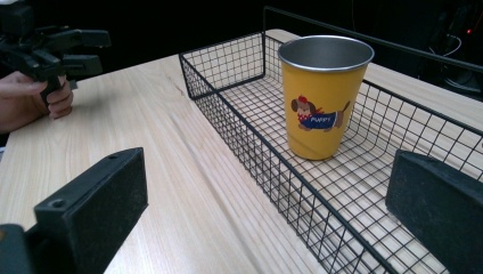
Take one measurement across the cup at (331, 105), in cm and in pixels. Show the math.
Actual size: about 12.4 cm
Edges: (324, 35), (336, 151)
Size in pixels = sqrt((336 - 324)^2 + (151 - 35)^2) = 117 px
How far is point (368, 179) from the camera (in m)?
0.250
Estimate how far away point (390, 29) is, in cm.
140.4
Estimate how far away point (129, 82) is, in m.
0.483
